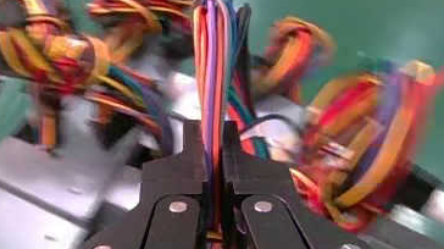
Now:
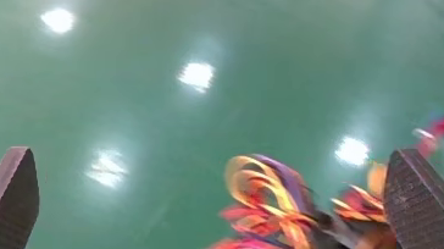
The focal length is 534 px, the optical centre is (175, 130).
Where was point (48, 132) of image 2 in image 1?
out of view
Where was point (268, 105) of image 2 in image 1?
out of view
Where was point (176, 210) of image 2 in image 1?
hidden
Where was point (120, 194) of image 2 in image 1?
out of view
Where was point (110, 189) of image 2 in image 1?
out of view
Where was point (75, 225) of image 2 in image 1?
out of view
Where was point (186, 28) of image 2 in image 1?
out of view
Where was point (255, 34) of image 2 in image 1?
out of view
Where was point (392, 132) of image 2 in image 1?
out of view
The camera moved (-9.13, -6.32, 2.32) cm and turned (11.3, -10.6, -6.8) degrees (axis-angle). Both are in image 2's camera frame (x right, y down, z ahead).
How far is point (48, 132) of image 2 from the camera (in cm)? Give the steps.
In image 1: out of view, so can't triangulate
Depth by eye ≈ 175.0 cm
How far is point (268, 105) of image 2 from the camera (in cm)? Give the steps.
In image 1: out of view, so can't triangulate
Depth by eye ≈ 206.7 cm
